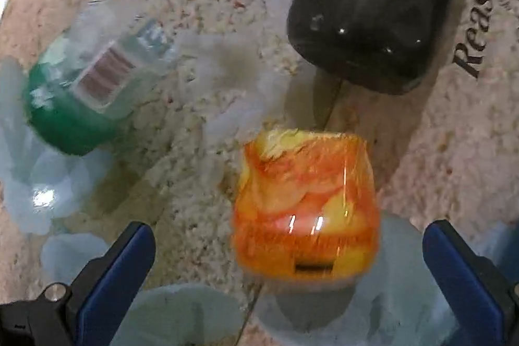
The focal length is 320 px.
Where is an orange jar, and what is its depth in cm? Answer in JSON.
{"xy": [306, 217], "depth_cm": 10.0}
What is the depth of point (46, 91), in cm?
10.2
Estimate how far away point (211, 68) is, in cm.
16.5
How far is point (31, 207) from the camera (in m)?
0.177
